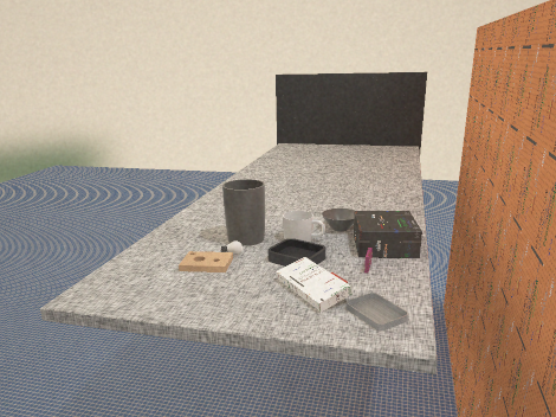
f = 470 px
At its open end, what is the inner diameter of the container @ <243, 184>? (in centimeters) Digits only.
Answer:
9.9
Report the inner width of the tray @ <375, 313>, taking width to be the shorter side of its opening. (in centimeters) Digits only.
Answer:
6.9
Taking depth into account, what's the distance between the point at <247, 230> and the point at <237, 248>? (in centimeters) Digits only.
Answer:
7.0
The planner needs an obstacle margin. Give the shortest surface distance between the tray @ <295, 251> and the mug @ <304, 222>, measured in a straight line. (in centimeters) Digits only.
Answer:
2.6
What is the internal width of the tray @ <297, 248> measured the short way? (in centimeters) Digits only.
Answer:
8.8
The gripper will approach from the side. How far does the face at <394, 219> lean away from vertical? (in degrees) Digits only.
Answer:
90
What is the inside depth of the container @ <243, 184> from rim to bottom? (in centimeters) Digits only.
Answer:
14.6
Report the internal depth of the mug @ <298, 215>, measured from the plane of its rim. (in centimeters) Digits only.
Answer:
6.2
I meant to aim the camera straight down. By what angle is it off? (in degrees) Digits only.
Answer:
72
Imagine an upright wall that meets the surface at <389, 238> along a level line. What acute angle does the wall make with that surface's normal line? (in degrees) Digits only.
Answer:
90
